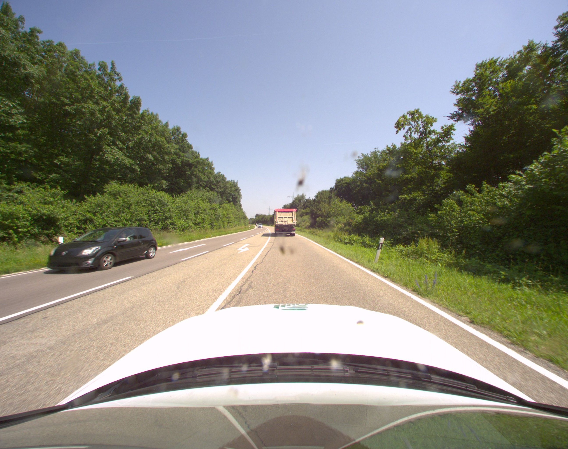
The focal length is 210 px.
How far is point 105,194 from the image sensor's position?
65.0ft

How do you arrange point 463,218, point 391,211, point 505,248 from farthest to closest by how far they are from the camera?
point 391,211, point 463,218, point 505,248

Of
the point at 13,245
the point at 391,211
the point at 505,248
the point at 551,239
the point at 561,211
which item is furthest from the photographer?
the point at 391,211

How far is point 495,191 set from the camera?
28.2 ft

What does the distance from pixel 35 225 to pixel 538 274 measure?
71.4 feet

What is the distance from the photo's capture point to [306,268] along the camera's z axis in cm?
728

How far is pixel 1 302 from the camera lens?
4205mm

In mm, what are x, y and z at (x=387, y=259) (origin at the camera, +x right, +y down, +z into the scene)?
(3498, 1256, 7426)

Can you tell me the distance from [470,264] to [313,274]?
5182mm

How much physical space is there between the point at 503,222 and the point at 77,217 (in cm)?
2256

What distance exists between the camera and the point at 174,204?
86.1 ft

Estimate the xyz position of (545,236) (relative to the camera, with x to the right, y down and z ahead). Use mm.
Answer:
(8163, 426, 6741)

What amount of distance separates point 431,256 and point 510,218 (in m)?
2.81

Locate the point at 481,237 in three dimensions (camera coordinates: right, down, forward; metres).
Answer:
(7.84, 0.56, 8.61)

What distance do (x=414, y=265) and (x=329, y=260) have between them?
307 cm

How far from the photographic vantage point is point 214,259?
9.42m

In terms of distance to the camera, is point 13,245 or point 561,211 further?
point 13,245

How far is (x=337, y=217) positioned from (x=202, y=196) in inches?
947

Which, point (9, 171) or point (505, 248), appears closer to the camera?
point (505, 248)

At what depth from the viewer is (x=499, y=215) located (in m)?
8.23

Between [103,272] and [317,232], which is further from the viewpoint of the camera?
[317,232]

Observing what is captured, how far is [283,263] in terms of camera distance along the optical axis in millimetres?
8278

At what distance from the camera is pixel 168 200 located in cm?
2222
